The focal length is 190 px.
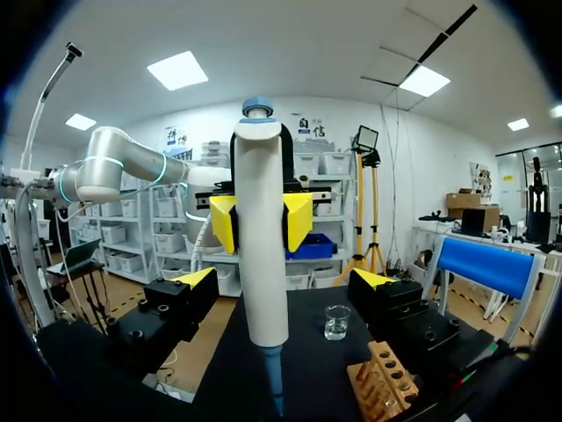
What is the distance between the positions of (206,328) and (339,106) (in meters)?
3.15

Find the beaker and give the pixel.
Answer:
[335,323]

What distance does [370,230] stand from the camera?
7.649 ft

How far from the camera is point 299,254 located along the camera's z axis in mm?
1774

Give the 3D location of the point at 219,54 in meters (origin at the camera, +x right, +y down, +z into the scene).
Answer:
(-0.681, -1.570, 1.347)

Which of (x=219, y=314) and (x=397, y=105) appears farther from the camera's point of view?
(x=397, y=105)

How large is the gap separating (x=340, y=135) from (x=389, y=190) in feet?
3.44

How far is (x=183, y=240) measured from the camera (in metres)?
2.10

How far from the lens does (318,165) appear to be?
187.9cm

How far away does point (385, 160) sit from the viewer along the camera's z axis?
7.756 feet

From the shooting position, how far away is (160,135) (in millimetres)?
2339

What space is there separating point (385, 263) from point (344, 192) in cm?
127.4

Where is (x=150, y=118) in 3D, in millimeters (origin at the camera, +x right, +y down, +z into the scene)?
(-2341, -1527, 2332)

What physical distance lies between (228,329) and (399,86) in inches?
114.36

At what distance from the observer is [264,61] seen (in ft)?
5.20

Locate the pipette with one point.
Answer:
[261, 255]

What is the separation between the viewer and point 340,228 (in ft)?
7.72

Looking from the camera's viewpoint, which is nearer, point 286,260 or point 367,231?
point 286,260

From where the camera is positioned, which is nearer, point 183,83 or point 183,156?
point 183,83
